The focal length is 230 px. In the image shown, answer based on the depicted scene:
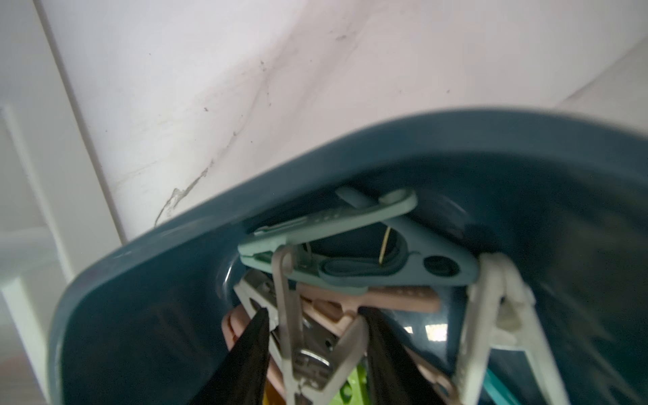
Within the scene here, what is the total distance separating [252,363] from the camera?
0.07m

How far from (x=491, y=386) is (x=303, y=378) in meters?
0.07

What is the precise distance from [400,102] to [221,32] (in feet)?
0.29

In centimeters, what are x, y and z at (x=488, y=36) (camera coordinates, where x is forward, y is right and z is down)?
(7.8, 5.9, -5.0)

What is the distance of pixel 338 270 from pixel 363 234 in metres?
0.02

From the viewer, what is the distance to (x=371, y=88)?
9.2cm

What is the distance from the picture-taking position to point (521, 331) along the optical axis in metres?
0.08

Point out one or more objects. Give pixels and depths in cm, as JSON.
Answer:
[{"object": "mint clothespin", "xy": [350, 217], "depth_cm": 8.3}, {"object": "white clothespin", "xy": [316, 357], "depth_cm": 9.1}]

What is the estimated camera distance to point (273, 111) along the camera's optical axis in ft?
0.35

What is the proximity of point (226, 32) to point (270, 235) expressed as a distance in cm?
9.0

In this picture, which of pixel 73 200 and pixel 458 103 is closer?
pixel 458 103

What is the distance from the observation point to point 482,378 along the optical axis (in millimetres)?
85

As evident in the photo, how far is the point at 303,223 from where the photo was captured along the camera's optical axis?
0.305 ft

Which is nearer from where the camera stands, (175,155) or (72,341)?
(72,341)

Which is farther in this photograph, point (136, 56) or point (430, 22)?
point (136, 56)

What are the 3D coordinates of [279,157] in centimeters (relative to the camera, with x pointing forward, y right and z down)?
(10.8, -1.8, -1.7)

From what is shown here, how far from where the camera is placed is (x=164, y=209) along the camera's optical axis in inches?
5.09

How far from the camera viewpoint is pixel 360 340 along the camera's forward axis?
0.09 meters
